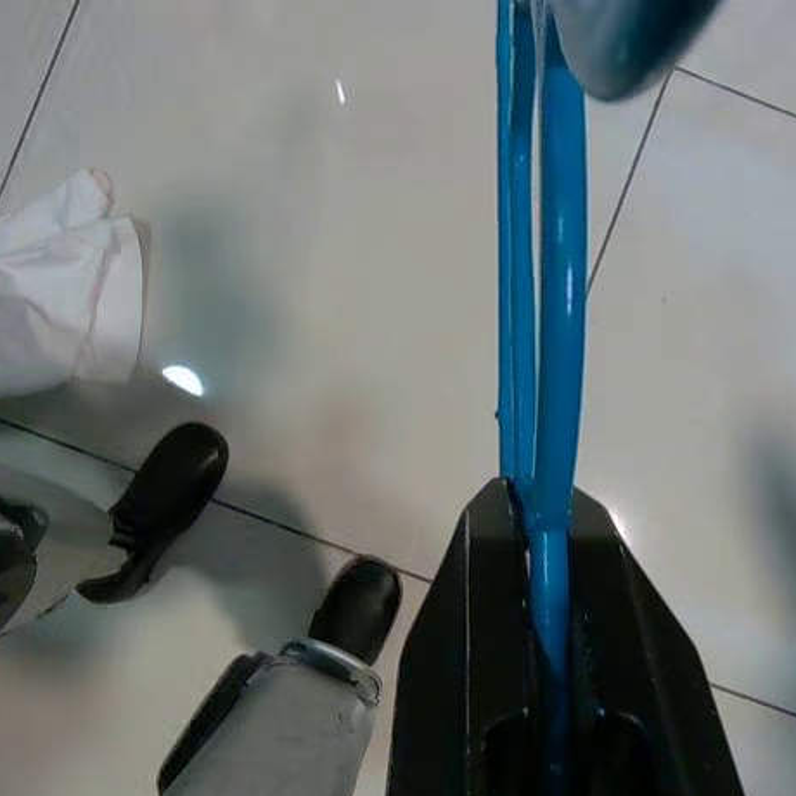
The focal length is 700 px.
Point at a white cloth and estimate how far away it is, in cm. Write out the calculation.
Pixel: (30, 295)
Edges: (12, 214), (36, 389)
Apparent size = √((36 − 12)² + (389 − 214)²) = 177 px
Actual size ≈ 17.2 cm
Depth = focal length × actual size ÷ apparent size = 700 × 17.2 ÷ 177 = 68.0 cm
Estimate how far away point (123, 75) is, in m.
0.70
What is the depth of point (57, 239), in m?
0.68
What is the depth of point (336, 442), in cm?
67.9
